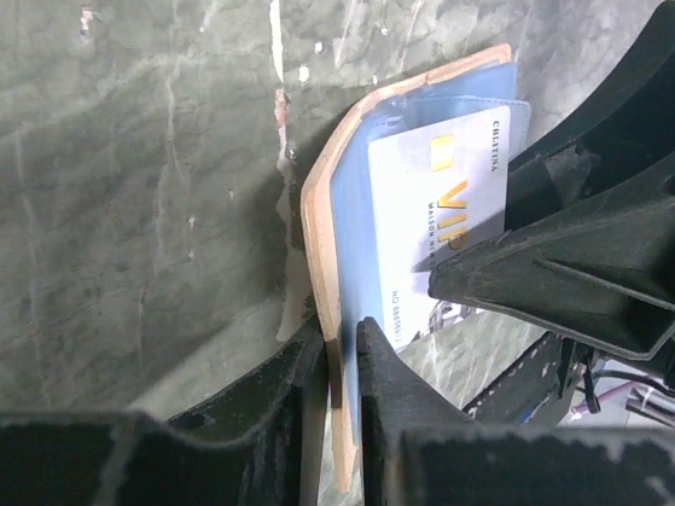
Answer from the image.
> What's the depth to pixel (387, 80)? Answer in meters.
That's 0.174 m.
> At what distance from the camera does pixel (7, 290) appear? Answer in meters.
0.111 m.
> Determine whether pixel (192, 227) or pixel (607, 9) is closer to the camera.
Pixel (192, 227) is nearer.
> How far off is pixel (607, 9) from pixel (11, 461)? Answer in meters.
0.342 m
